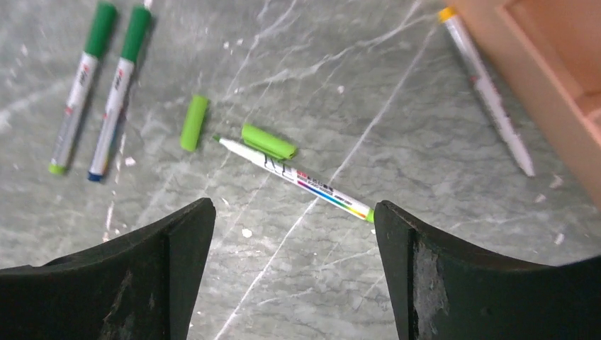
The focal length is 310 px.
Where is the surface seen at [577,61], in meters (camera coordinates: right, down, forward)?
(0.156, -0.061, 0.175)

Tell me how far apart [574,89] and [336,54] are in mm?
147

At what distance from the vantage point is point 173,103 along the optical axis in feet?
0.793

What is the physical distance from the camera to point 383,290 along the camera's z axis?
23.3 centimetres

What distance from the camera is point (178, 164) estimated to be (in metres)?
0.245

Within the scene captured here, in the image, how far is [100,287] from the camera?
0.068m

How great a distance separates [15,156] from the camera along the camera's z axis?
26.1 centimetres

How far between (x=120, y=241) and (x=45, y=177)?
0.762 feet

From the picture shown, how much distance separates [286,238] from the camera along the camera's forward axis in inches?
9.39

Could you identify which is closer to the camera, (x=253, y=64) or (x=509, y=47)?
(x=509, y=47)

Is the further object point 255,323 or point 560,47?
point 255,323

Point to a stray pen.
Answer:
(488, 92)

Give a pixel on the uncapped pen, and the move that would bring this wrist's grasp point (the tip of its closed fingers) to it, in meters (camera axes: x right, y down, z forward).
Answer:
[297,177], offset (-0.001, -0.012, 0.083)

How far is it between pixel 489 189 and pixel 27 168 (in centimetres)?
37.2

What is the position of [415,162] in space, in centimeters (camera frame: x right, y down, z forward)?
(8.0, -0.4, 22.4)

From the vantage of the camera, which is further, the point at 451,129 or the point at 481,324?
the point at 451,129

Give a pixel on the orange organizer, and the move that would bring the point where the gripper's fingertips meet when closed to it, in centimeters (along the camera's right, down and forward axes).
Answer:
[546, 78], offset (14.3, -7.0, 2.5)

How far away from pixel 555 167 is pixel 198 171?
0.261 m

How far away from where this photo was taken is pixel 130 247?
87mm

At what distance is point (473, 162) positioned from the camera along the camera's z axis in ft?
0.719
